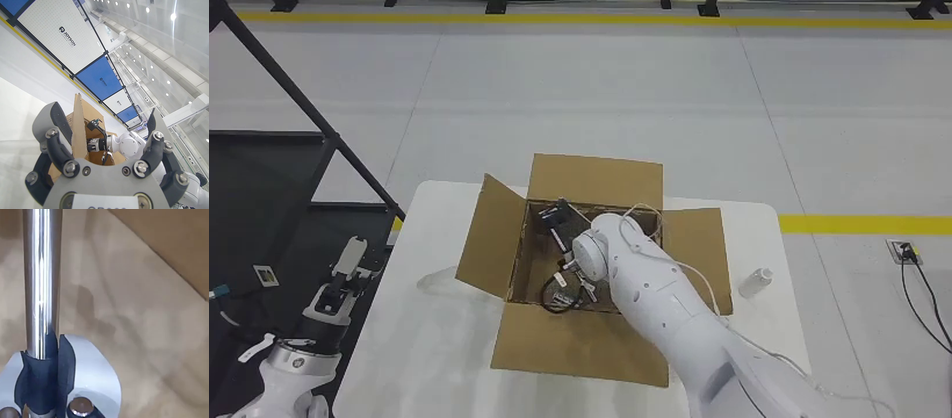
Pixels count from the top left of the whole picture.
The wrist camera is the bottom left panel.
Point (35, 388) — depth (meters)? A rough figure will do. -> 0.12 m
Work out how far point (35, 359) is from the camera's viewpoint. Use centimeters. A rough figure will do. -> 11 cm
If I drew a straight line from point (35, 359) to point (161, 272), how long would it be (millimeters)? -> 127 mm
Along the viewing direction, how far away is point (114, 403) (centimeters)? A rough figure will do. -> 9 cm
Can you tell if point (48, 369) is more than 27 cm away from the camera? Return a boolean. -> False
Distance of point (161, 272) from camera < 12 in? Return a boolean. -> True
